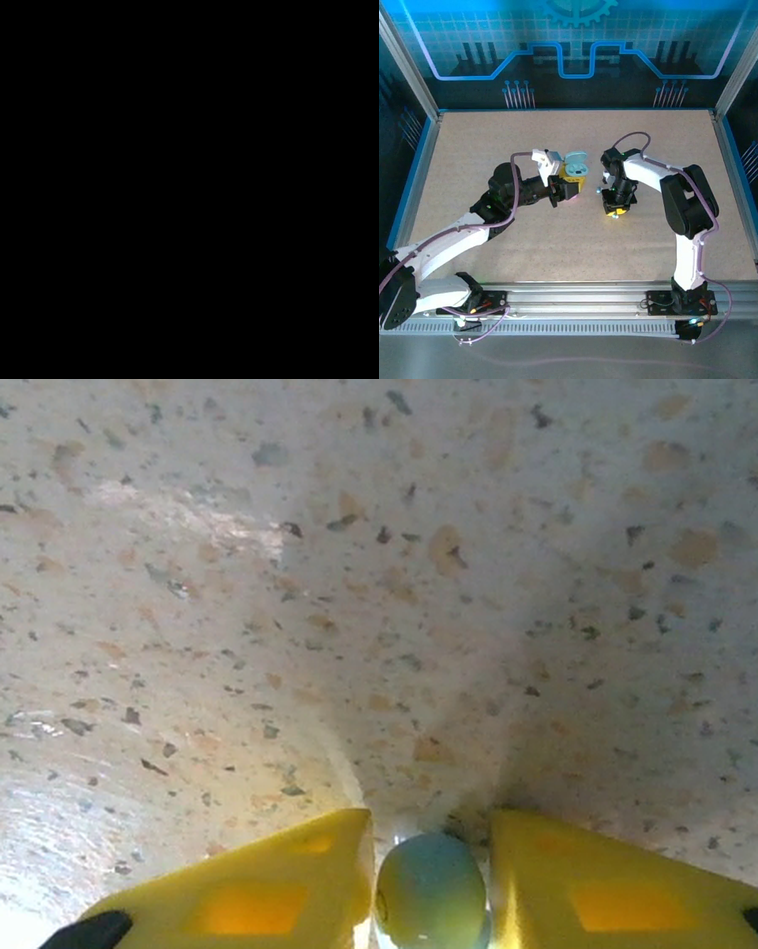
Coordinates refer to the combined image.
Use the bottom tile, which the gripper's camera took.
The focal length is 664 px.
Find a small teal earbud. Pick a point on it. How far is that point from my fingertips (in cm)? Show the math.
Where the fingertips would meet: at (430, 841), depth ≈ 9.3 cm
Small teal earbud: at (431, 902), depth ≈ 8.2 cm
Forward = object depth - fingertip depth = 8.2 - 9.3 = -1.1 cm
Right of the fingertips ≈ 0.0 cm
Down from the fingertips ≈ 0.4 cm
Straight-line distance = √(forward² + right² + down²) = √((-1.1)² + 0.0² + 0.4²) = 1.2 cm
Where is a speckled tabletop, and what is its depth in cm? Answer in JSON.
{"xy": [436, 488], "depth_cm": 6.4}
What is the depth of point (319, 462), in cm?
6.4
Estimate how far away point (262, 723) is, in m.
0.086
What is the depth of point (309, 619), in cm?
7.5
